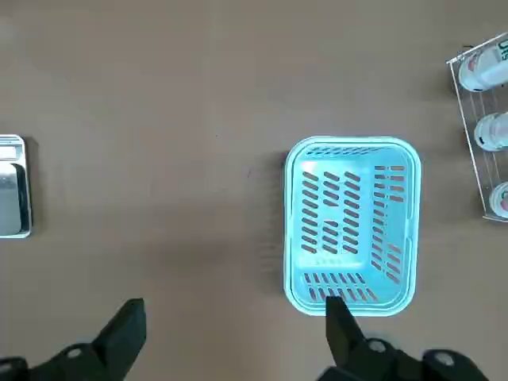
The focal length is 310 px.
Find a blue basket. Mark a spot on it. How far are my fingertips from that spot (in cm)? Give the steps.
Where the fingertips would meet: pixel (238, 299), depth ≈ 15.6 cm
Blue basket: pixel (352, 188), depth ≈ 60.5 cm
Ahead = object depth - fingertip depth = 60.5 - 15.6 = 44.9 cm
Right of the fingertips ≈ 19.9 cm
Down from the fingertips ≈ -6.1 cm
Total distance = √(ahead² + right² + down²) = √(44.9² + 19.9² + (-6.1)²) = 49.5 cm
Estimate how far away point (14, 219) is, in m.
0.595
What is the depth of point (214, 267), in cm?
62.7
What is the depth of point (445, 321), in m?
0.625
